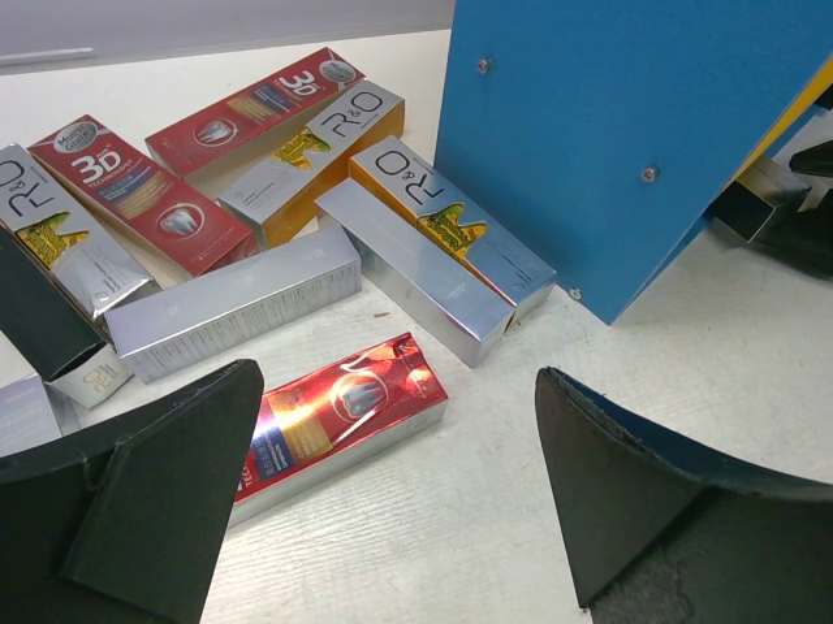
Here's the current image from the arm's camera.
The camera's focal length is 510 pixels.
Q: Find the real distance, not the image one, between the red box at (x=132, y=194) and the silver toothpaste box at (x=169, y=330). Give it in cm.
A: About 13.2 cm, straight-line.
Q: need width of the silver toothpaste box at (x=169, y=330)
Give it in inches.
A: Best guess: 2.1 in.
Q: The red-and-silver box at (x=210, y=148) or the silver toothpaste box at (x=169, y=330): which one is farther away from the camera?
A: I'd go with the red-and-silver box.
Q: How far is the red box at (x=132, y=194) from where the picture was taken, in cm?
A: 38.4 cm from the camera.
